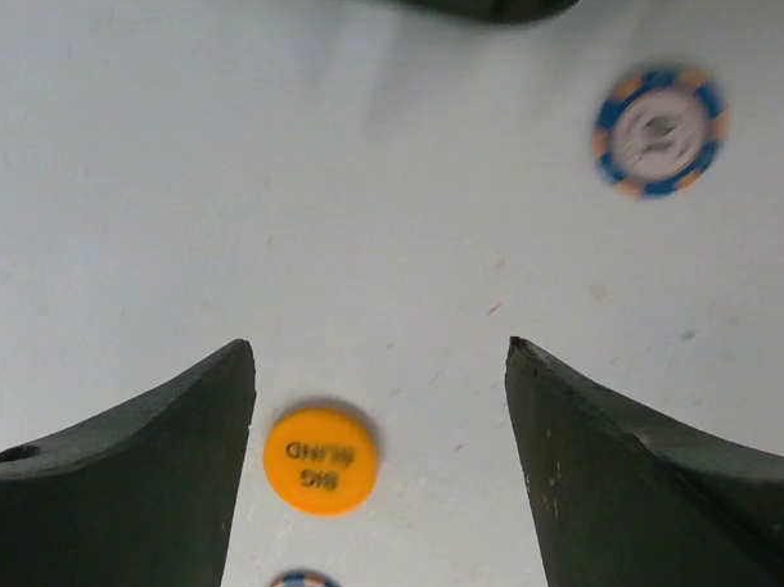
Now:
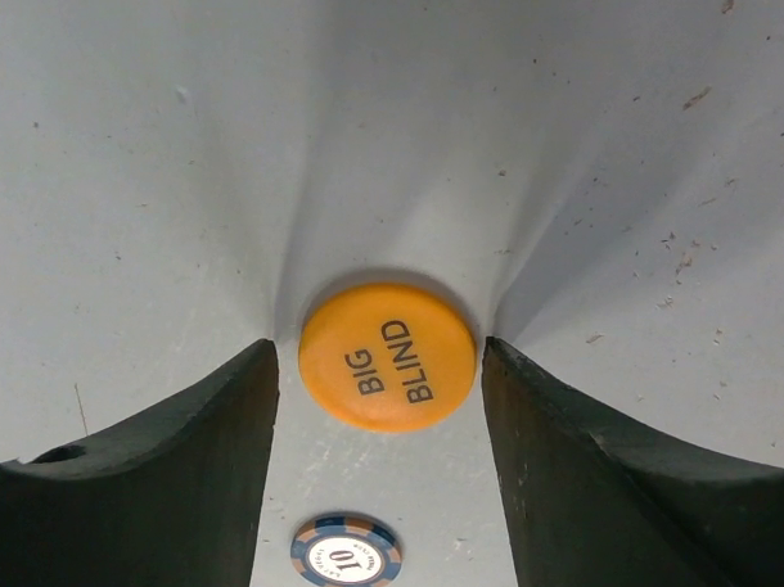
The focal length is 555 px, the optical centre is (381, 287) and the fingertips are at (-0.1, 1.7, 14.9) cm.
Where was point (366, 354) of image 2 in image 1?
[308, 458]
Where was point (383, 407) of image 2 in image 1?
[322, 496]
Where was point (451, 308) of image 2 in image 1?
[363, 429]
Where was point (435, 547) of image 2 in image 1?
out of view
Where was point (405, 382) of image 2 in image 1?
[335, 478]
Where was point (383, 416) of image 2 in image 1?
[322, 502]
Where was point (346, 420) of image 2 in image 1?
[298, 505]
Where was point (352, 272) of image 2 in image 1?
[297, 400]
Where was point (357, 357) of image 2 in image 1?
[302, 460]
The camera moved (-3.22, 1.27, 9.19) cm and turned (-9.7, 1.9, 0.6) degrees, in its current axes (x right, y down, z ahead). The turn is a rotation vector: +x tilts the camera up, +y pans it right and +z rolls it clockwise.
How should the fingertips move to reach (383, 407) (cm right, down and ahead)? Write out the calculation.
In image 1: (322, 496)
Lens distortion: small
Corrected for the turn = (322, 496) rotated by (9.7, -1.9, -0.6) degrees = (308, 395)
Shift in x = 308 − 383 = -75 px
Pixels from centre = 308 − 381 = -73 px
Depth = (focal length × move right − pixels from centre × move ahead) ÷ shift = (555 × (-3.22) − (-73) × 9.19) ÷ (-75) = (-1787.1 − (-670.87)) ÷ (-75) = -1116.23 ÷ (-75) = 14.9 cm
Right of the camera = (x − centre x) × depth ÷ focal length = (383 − 381) × 14.9 ÷ 555 = 0.1 cm
Down from the camera = (y − centre y) × depth ÷ focal length = (407 − 287) × 14.9 ÷ 555 = 3.2 cm
Offset = (right, down, depth) − fingertips = (0.1, 3.2, 14.9) − (-0.1, 1.7, 14.9) = (0.2, 1.5, 0.0) cm
Between the fingers? yes
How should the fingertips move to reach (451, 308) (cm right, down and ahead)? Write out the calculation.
In image 1: (363, 429)
Lens distortion: small
Corrected for the turn = (363, 429) rotated by (9.7, -1.9, -0.6) degrees = (346, 333)
Shift in x = 346 − 451 = -105 px
Pixels from centre = 346 − 381 = -35 px
Depth = (focal length × move right − pixels from centre × move ahead) ÷ shift = (555 × (-3.22) − (-35) × 9.19) ÷ (-105) = (-1787.1 − (-321.65)) ÷ (-105) = -1465.45 ÷ (-105) = 14.0 cm
Right of the camera = (x − centre x) × depth ÷ focal length = (451 − 381) × 14.0 ÷ 555 = 1.8 cm
Down from the camera = (y − centre y) × depth ÷ focal length = (308 − 287) × 14.0 ÷ 555 = 0.5 cm
Offset = (right, down, depth) − fingertips = (1.8, 0.5, 14.0) − (-0.1, 1.7, 14.9) = (1.9, -1.2, -0.9) cm
Between the fingers? maybe
